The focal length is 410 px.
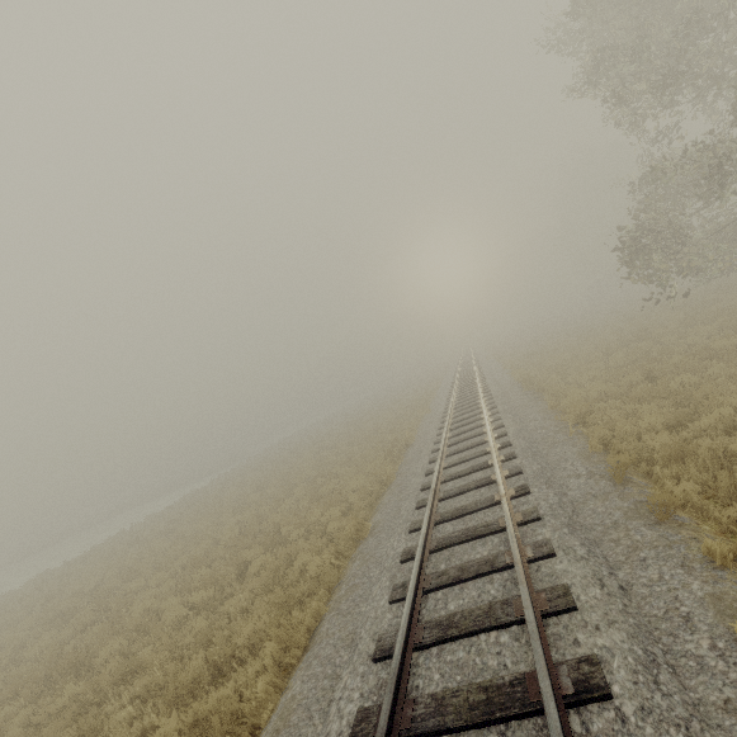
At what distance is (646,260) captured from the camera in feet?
53.6

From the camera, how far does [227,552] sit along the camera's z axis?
13841 mm

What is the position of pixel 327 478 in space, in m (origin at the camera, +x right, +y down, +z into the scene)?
(-1.69, 4.70, 17.21)

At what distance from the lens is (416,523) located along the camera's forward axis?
27.1 ft

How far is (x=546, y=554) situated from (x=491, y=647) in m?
1.57

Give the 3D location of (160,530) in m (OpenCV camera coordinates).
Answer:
(-11.89, 9.37, 23.66)

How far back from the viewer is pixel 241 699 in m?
5.78

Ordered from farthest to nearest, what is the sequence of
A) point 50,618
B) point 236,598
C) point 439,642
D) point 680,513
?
point 50,618
point 236,598
point 680,513
point 439,642

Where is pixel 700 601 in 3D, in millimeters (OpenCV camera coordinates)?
(3328, 2342, 3930)

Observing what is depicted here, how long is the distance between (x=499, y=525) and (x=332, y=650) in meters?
3.16

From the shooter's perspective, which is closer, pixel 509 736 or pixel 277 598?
pixel 509 736

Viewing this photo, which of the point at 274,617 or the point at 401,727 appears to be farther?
the point at 274,617

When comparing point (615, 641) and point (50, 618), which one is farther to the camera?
point (50, 618)

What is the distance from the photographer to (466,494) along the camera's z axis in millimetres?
8749

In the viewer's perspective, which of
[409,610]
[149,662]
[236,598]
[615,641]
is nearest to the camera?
[615,641]

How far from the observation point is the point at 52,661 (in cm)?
1074

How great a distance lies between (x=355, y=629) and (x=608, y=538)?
3857 mm

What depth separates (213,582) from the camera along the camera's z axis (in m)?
11.0

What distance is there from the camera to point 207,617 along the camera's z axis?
9.67m

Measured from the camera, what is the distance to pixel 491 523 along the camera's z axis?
6.89 meters

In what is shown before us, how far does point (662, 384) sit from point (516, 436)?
13.2 feet

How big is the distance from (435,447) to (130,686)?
977 cm

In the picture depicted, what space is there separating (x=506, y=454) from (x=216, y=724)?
7.49m
